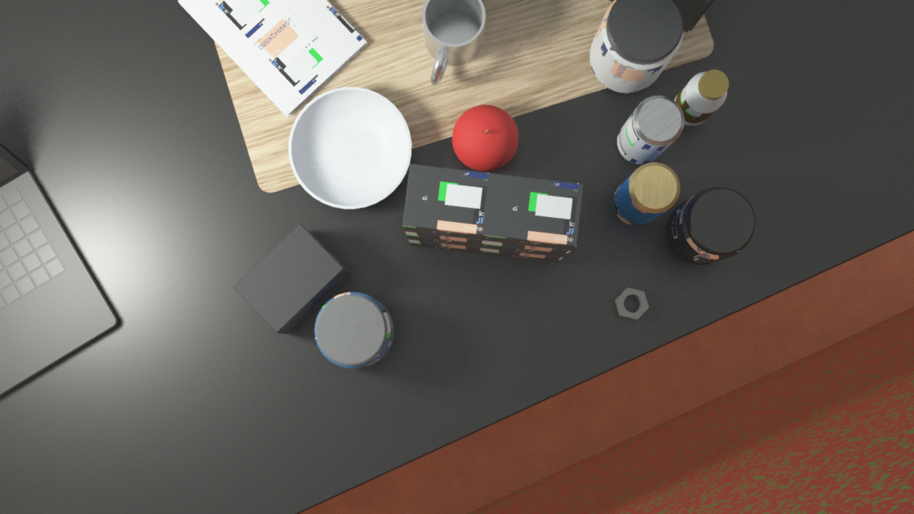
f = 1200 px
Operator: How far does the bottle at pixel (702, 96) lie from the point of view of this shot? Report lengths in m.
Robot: The bottle at pixel (702, 96) sits about 1.27 m away.
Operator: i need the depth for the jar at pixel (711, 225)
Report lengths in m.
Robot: Roughly 1.25 m from the viewpoint.
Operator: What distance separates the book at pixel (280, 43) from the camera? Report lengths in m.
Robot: Looks like 1.37 m.
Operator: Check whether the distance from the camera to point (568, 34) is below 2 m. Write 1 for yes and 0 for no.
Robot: 1
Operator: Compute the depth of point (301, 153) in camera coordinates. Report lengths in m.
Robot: Point (301, 153) sits about 1.35 m away.
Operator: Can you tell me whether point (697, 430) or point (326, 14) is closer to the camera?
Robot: Point (326, 14) is in front.
